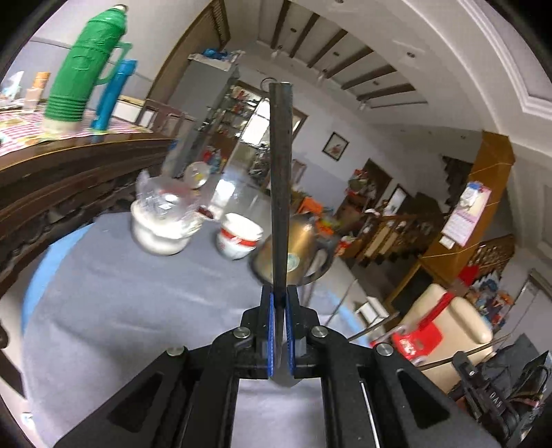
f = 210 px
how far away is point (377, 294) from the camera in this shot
The range from the camera to point (377, 294) is 246 centimetres.

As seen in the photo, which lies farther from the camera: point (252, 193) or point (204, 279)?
From the camera's viewpoint, the farther of point (252, 193) and point (204, 279) is point (252, 193).

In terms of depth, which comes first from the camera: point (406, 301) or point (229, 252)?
Of point (406, 301) and point (229, 252), the shallower in depth is point (229, 252).

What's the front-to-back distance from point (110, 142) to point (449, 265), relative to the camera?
The depth of point (449, 265) minus the depth of point (110, 142) comes out to 129 centimetres.

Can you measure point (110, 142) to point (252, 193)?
The estimated distance from point (252, 193) to point (110, 142) is 395 centimetres.

